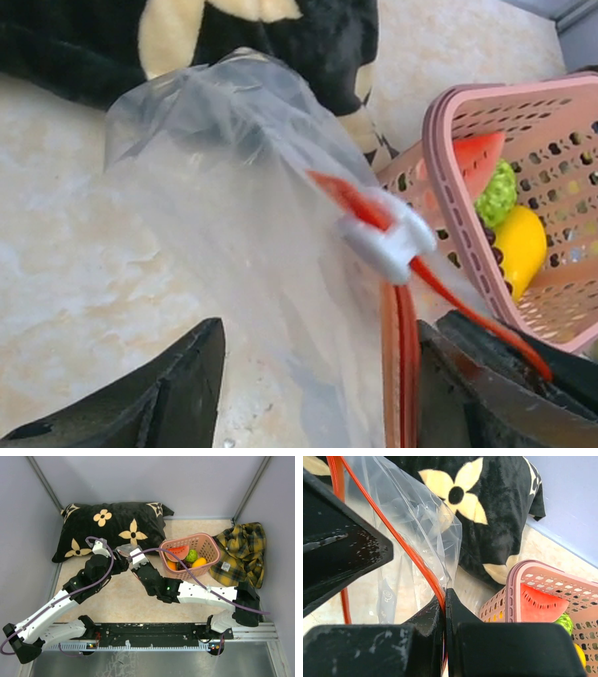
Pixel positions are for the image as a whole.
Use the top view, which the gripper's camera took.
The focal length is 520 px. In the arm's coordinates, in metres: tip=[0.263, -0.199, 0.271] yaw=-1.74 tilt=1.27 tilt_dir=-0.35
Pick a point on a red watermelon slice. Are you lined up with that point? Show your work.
Red watermelon slice: at (478, 157)
Where the gripper would land, going straight down: (134, 404)
Error right in the image ≈ 0.247 m
Error up in the image ≈ 0.215 m
Image right, in the arm's axes = (cos(yaw), sin(yaw)) = (cos(-1.74), sin(-1.74)) = (-0.168, -0.986)
Image up, in the arm's axes = (-sin(yaw), cos(yaw)) = (0.986, -0.168)
Move = error right × image right + error up × image up = 0.247 × (-0.168, -0.986) + 0.215 × (0.986, -0.168) = (0.170, -0.280) m
Target = tip + move = (0.263, -0.199) + (0.170, -0.280) = (0.433, -0.479) m
Length of the move = √(0.170² + (-0.280)²) = 0.328 m
Lined up (within 0.02 m)? 0.328 ≥ 0.02, so no
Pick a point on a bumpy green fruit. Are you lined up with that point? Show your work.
Bumpy green fruit: at (494, 193)
Where the gripper would land, going straight down: (134, 404)
Error right in the image ≈ 0.298 m
Error up in the image ≈ 0.205 m
Image right, in the arm's axes = (cos(yaw), sin(yaw)) = (cos(-1.74), sin(-1.74)) = (-0.168, -0.986)
Image up, in the arm's axes = (-sin(yaw), cos(yaw)) = (0.986, -0.168)
Move = error right × image right + error up × image up = 0.298 × (-0.168, -0.986) + 0.205 × (0.986, -0.168) = (0.152, -0.328) m
Target = tip + move = (0.263, -0.199) + (0.152, -0.328) = (0.415, -0.527) m
Length of the move = √(0.152² + (-0.328)²) = 0.362 m
Lined up (within 0.02 m)? 0.362 ≥ 0.02, so no
